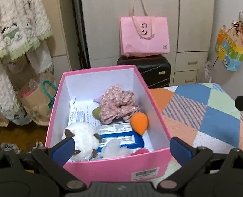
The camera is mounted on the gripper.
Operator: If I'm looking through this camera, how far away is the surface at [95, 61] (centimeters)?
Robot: Roughly 112.0cm.
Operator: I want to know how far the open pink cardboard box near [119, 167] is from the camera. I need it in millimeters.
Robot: I'd say 218mm.
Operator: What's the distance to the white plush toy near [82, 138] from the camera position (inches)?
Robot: About 10.9in from the camera.
